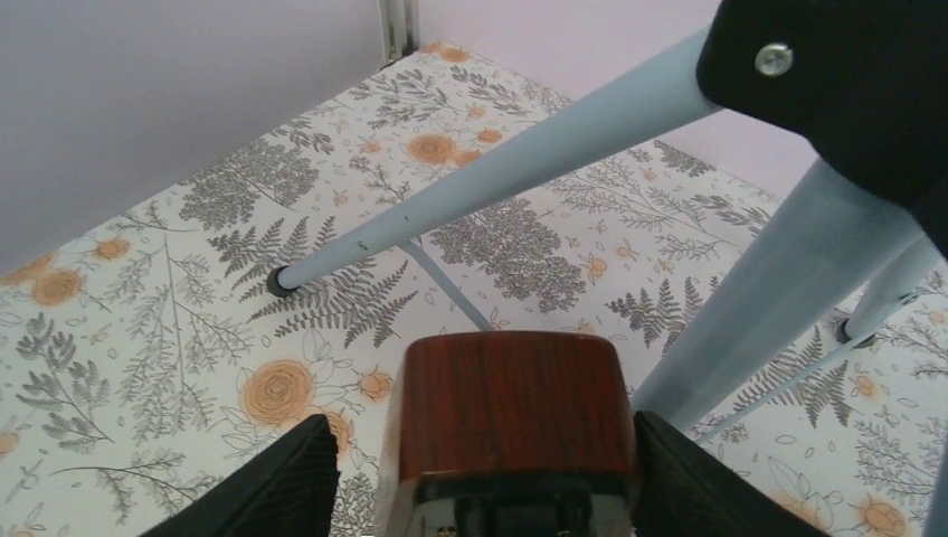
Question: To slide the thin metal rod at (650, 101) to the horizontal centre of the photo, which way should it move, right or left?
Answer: Left

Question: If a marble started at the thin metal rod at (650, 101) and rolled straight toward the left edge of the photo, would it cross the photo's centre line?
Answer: Yes

